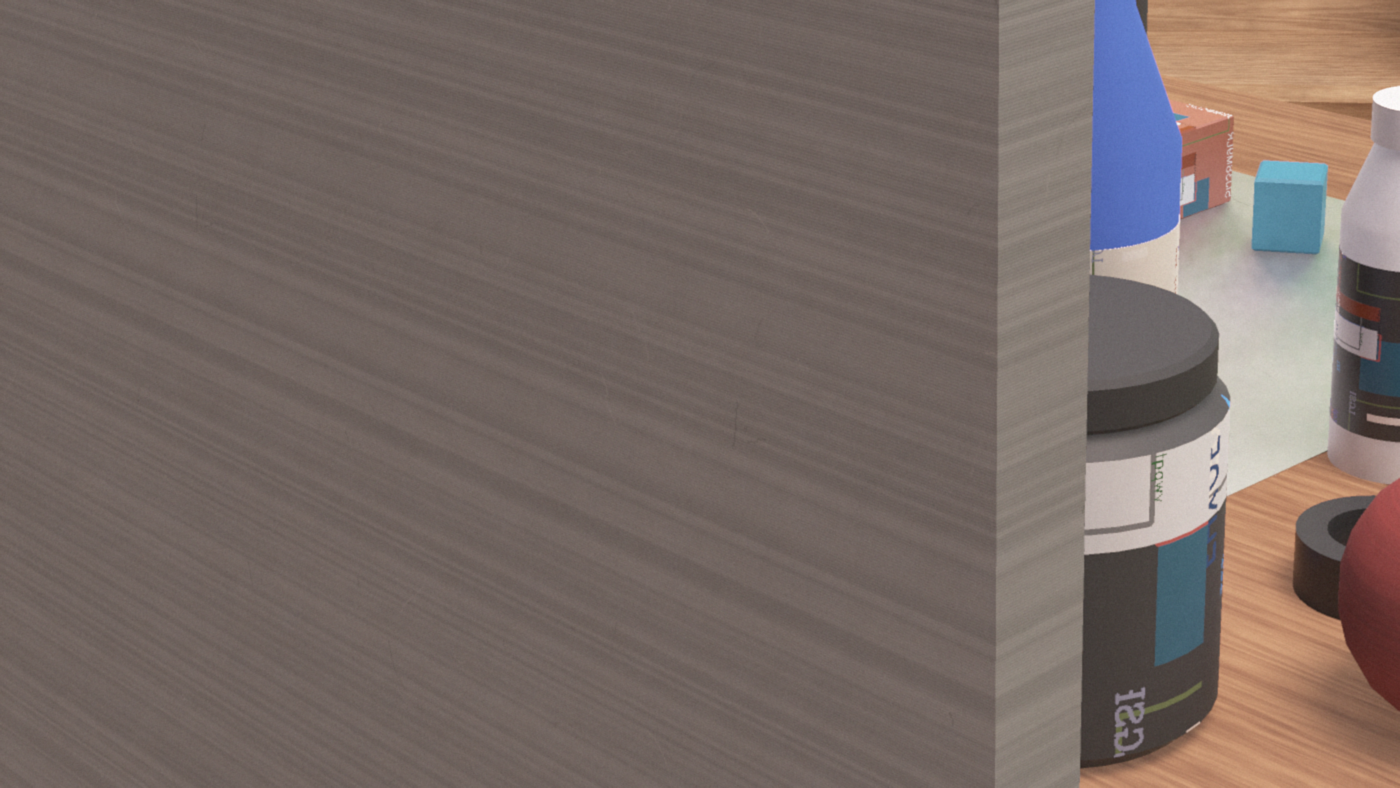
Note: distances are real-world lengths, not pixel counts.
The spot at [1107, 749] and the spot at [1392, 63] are 201.8 cm apart.
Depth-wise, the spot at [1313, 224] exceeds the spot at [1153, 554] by 37.7 cm.
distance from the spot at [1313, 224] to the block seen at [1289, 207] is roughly 1.2 cm
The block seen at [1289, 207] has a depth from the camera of 105.3 cm.
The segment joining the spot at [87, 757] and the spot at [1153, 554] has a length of 27.2 cm.
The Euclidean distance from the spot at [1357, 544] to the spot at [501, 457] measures 30.7 cm.
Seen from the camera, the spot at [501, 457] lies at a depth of 47.7 cm.
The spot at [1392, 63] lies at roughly 258.4 cm from the camera.
